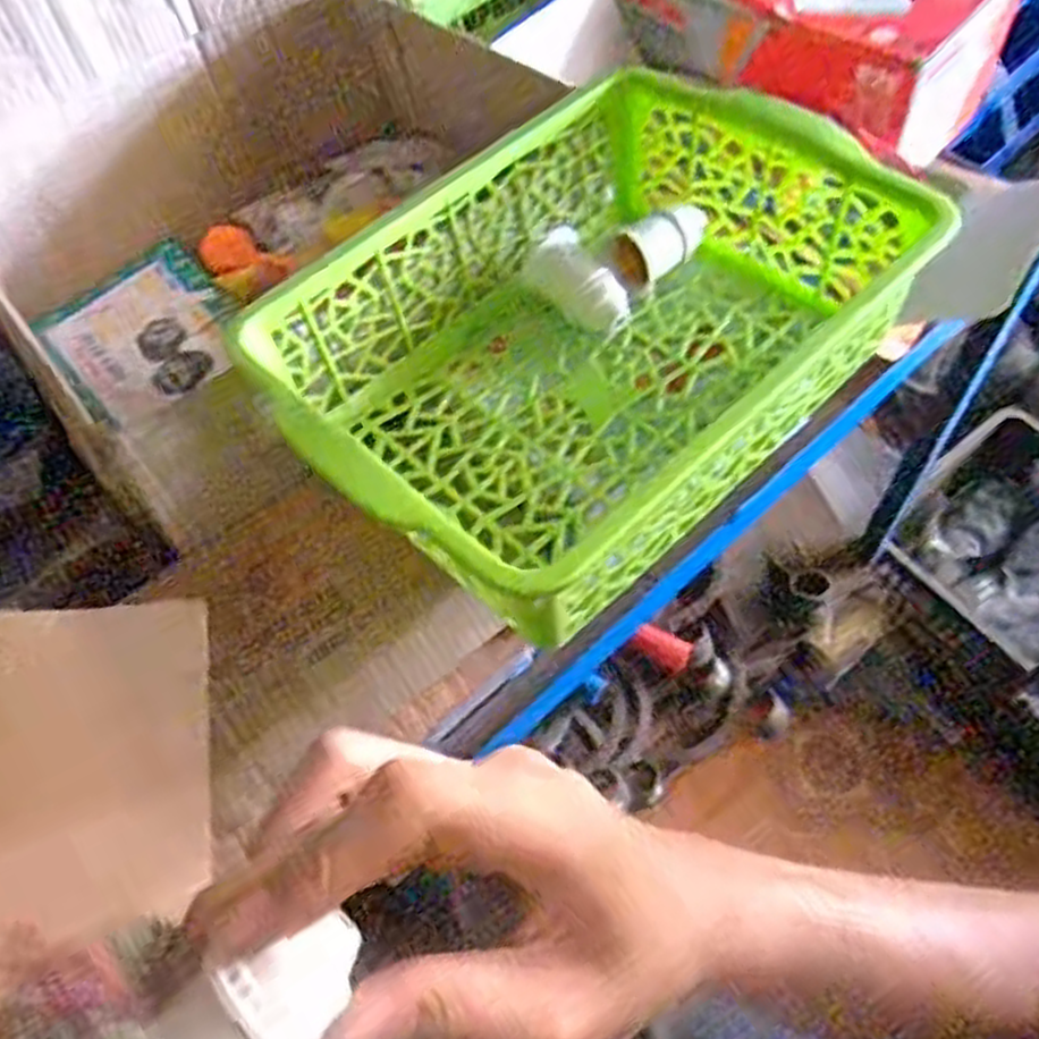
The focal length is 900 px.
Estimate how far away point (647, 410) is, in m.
0.403
